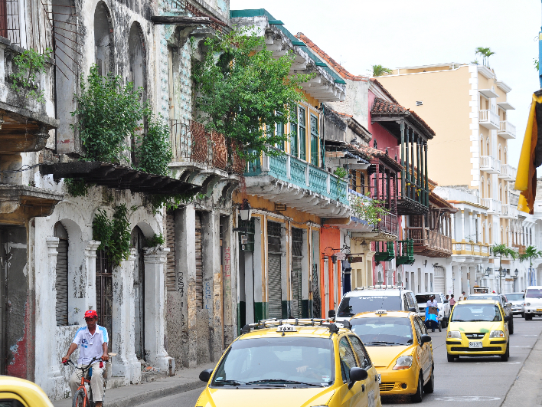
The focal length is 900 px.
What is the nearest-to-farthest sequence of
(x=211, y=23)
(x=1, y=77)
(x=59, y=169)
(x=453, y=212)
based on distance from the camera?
(x=1, y=77)
(x=59, y=169)
(x=211, y=23)
(x=453, y=212)

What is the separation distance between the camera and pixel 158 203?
20.0 metres

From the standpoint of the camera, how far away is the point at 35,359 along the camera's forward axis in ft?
49.4

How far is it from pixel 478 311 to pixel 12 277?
14.1 meters

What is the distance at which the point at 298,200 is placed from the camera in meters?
30.5

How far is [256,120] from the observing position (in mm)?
23809

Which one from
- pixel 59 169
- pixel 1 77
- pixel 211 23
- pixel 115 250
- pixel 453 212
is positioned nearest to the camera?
pixel 1 77

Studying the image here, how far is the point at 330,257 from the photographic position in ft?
121

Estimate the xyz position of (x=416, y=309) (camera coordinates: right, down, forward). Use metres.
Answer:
(3.89, 2.84, 24.26)

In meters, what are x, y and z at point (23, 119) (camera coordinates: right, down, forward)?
(-3.47, -1.17, 12.59)

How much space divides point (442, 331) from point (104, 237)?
28395 millimetres

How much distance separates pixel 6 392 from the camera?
13.4 feet

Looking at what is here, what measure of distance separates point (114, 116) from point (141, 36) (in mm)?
3839

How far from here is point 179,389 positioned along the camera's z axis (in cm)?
1808

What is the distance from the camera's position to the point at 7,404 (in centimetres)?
410

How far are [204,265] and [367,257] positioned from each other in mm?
22257

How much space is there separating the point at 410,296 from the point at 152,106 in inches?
351

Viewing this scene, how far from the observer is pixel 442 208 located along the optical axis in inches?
2491

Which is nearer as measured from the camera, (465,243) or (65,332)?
(65,332)

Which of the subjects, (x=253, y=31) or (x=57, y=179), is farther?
(x=253, y=31)

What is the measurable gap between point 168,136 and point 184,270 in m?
3.78

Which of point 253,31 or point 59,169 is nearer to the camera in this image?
point 59,169

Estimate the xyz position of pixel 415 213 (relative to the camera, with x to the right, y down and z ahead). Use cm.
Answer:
(842, 58, 5275)
